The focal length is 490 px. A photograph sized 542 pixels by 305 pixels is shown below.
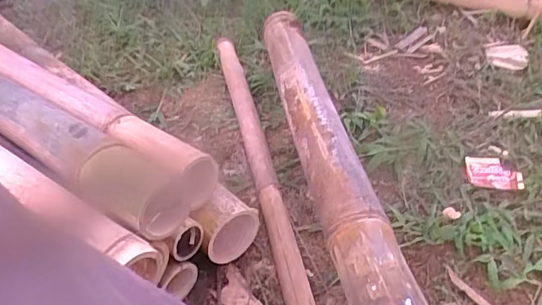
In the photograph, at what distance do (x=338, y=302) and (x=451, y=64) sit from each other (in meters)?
0.70

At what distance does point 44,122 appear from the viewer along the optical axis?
0.68 meters

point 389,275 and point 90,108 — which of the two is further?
point 90,108

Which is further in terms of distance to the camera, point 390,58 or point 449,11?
point 449,11

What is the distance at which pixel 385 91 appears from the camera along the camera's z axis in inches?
41.52

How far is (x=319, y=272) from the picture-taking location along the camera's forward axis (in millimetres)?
723

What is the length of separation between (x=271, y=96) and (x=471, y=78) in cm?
45.2

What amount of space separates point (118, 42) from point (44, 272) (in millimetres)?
1186

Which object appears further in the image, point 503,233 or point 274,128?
point 274,128

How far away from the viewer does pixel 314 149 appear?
2.325ft

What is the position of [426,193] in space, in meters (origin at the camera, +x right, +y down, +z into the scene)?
(0.258, 0.068, 0.821)

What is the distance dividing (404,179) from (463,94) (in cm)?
32.1

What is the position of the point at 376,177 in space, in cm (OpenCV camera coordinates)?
(18.2, 4.3, 85.2)

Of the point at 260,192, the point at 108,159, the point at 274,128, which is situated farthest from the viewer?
the point at 274,128

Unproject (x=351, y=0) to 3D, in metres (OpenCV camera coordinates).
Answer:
(0.241, -0.455, 1.478)

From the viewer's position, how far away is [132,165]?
24.86 inches

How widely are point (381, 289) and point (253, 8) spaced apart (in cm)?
106.2

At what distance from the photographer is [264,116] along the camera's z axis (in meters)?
0.98

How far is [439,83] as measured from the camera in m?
1.09

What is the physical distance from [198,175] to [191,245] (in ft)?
0.31

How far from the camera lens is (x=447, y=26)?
1.30 meters

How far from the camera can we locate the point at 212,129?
3.214 feet

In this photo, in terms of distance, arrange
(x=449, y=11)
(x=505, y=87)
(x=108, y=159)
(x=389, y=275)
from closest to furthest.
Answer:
(x=389, y=275)
(x=108, y=159)
(x=505, y=87)
(x=449, y=11)
